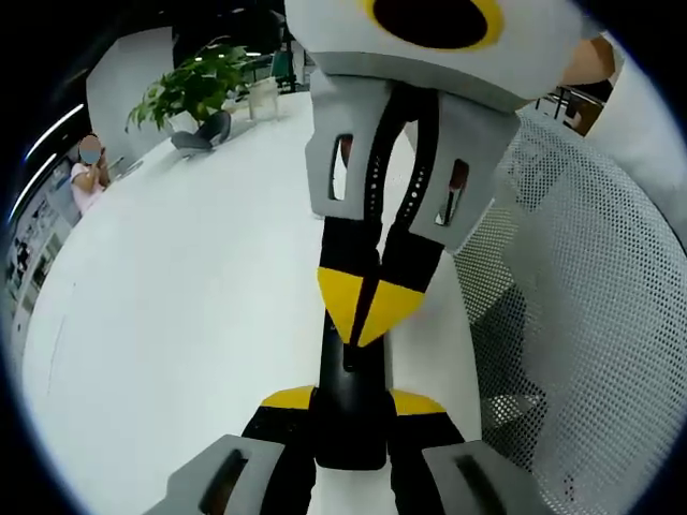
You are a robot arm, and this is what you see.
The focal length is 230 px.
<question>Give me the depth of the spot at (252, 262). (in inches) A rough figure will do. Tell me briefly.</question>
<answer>Looking through the camera, the spot at (252, 262) is about 8 inches away.</answer>
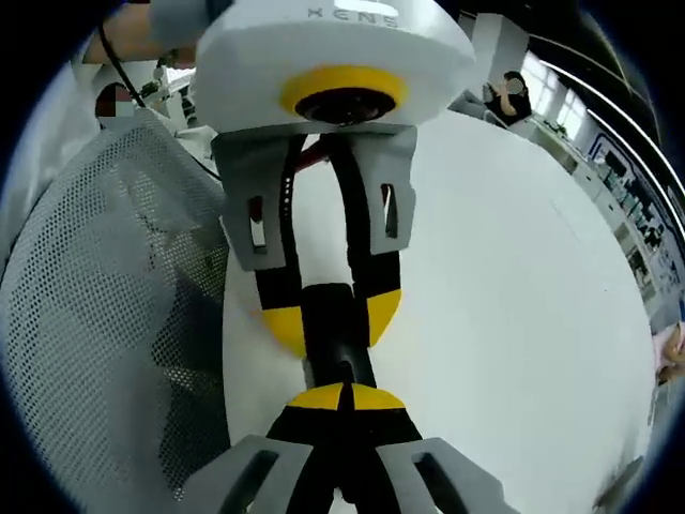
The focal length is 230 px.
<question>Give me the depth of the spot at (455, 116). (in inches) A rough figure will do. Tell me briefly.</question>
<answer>Looking through the camera, the spot at (455, 116) is about 20 inches away.</answer>
